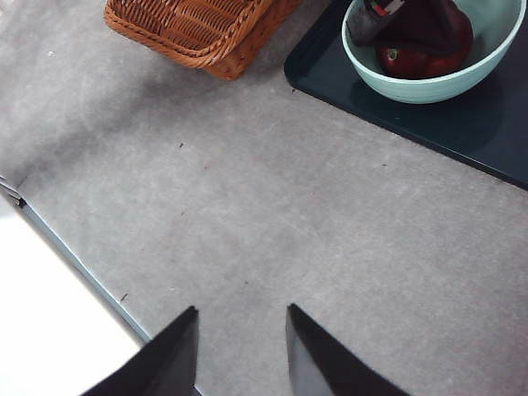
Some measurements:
Q1. How far forward until the jaws are level with the bowl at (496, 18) (meters)? Just the number.
A1. 0.224

Q2. How much further along its pointing direction must the tool tip go to reach the level of the dark green tray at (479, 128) (meters)? Just the number.
A2. 0.204

Q3. Shift the hand to face the bowl: how much over and up or down (meters)? Just the number. Use signs: + is right and up.
A3. (0.182, 0.099)

Q4. Gripper needs to face the dark green tray. What's the shift across and up/down (meters)? Just the number. Use signs: + is right and up.
A4. (0.174, 0.024)

